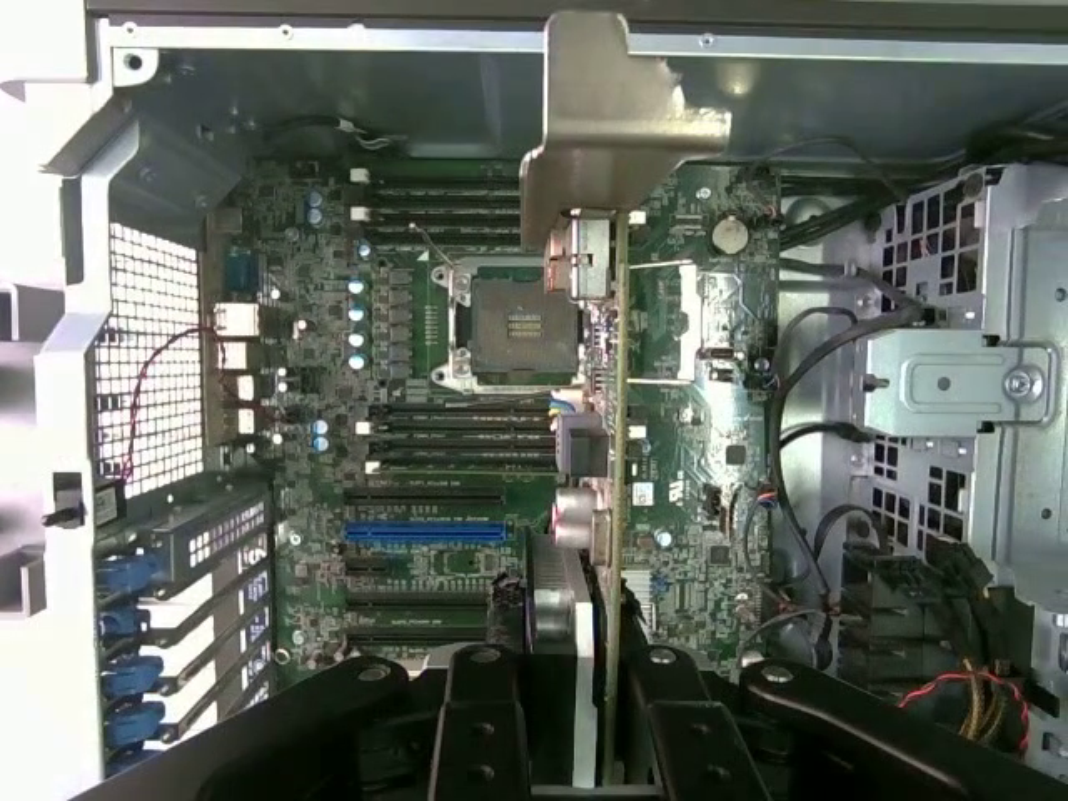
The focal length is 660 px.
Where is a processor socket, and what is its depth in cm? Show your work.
Position in the image: (504, 319)
Endpoints: (523, 370), (525, 282)
Span in pixels = √((525 − 523)² + (370 − 282)²) = 88 px
Actual span ≈ 4.9 cm
Distance = focal length × actual span ÷ span in pixels = 660 × 4.9 ÷ 88 = 36.8 cm
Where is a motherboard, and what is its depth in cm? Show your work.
Position in the image: (419, 334)
Endpoints: (255, 422), (764, 401)
Span in pixels = √((764 − 255)² + (422 − 401)²) = 509 px
Actual span ≈ 28.4 cm
Distance = focal length × actual span ÷ span in pixels = 660 × 28.4 ÷ 509 = 36.8 cm
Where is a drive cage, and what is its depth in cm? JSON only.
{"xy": [968, 384], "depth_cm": 29.1}
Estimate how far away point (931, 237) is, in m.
0.33
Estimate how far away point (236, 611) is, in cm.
32.8
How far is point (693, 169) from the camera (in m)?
0.36
